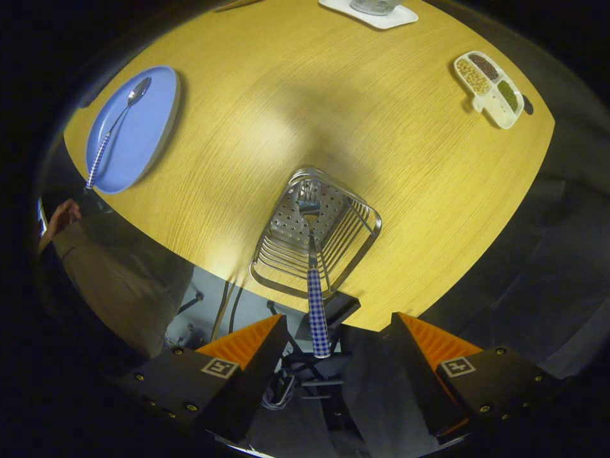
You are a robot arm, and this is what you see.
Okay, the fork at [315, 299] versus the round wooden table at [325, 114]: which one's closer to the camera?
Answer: The closer one is the fork.
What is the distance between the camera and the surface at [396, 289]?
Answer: Maybe 321 millimetres.
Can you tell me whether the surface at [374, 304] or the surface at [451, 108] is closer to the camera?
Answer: The surface at [451, 108], I think.
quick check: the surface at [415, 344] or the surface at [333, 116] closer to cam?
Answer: The closer one is the surface at [415, 344].
